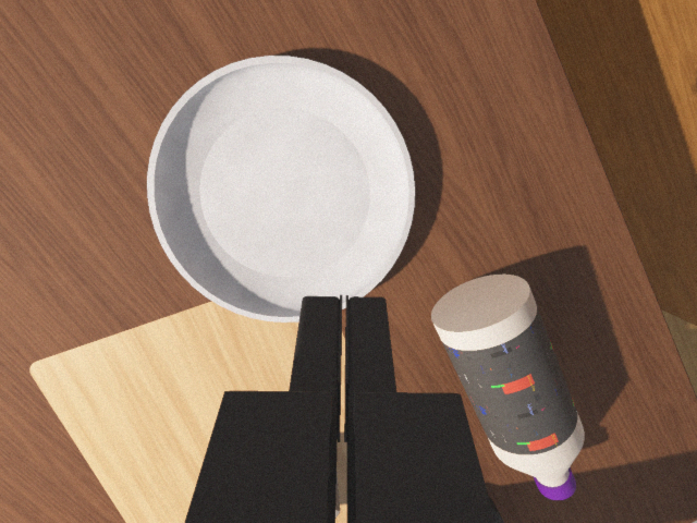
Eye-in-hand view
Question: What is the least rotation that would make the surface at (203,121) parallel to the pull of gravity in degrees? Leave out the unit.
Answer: 64

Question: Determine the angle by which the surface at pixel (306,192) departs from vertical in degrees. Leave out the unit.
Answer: 90

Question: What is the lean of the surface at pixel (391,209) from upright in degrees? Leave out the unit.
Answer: 60

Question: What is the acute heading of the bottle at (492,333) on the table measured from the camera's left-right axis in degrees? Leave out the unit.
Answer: 64

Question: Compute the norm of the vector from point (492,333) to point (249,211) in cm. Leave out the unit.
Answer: 18.1

